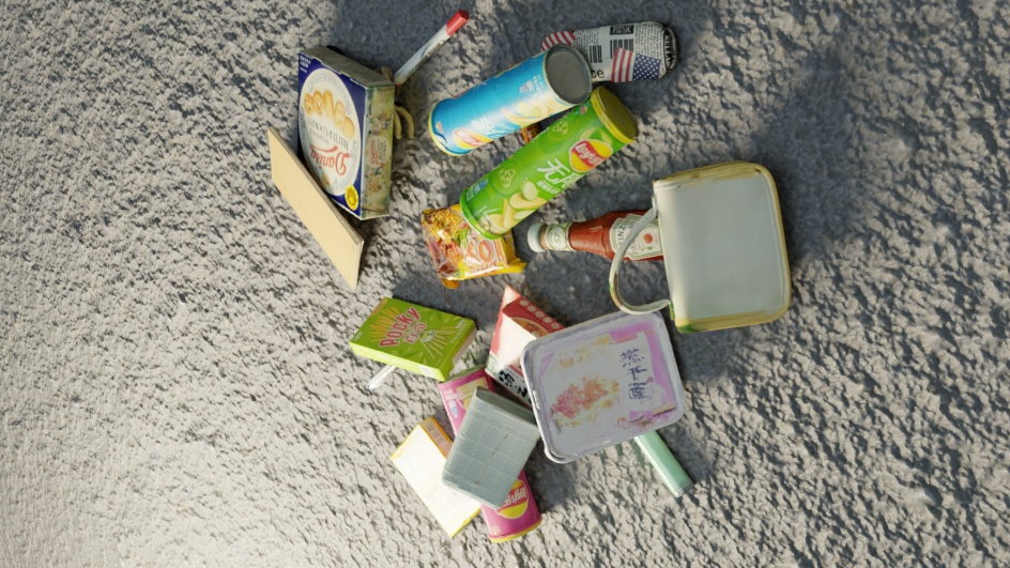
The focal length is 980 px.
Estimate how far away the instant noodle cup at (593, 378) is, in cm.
109.4
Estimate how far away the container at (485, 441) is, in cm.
117.1
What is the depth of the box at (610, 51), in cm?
108.0
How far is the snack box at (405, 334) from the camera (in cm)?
128.4
